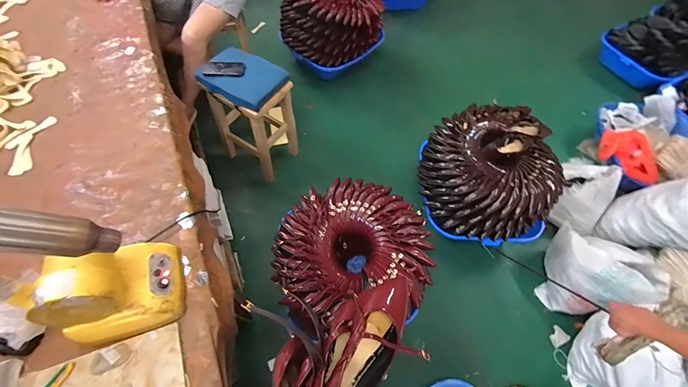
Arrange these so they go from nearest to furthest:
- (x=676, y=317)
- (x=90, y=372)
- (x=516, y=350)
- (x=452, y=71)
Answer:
(x=90, y=372) < (x=676, y=317) < (x=516, y=350) < (x=452, y=71)

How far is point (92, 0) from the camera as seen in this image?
4.556 feet

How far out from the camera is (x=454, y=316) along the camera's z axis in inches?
61.99

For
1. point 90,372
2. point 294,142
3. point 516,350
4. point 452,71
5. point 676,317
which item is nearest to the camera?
point 90,372

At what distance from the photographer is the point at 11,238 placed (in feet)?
1.380

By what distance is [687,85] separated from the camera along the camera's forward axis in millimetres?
1993

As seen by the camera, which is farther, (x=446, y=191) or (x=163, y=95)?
(x=446, y=191)

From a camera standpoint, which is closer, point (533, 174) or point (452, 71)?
point (533, 174)

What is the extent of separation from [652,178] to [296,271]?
168.6 centimetres

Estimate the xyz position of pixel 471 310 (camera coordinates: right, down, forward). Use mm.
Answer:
(600, 551, 1565)

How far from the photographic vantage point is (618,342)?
0.761m

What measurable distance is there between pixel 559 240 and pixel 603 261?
0.171 meters

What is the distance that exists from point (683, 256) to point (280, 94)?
172.5 centimetres

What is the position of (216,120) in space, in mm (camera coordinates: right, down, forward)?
(-618, -355, 1616)

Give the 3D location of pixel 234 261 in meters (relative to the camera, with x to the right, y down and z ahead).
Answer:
(-0.476, 0.294, 1.443)

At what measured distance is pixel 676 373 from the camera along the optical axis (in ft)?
3.488

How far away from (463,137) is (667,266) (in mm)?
940

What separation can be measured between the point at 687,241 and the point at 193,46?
218.8 centimetres

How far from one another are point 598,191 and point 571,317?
602 millimetres

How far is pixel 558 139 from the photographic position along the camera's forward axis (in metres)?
1.934

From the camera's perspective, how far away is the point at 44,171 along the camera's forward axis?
975 millimetres

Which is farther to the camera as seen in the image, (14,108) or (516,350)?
(516,350)

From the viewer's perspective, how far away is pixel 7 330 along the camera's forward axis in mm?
603
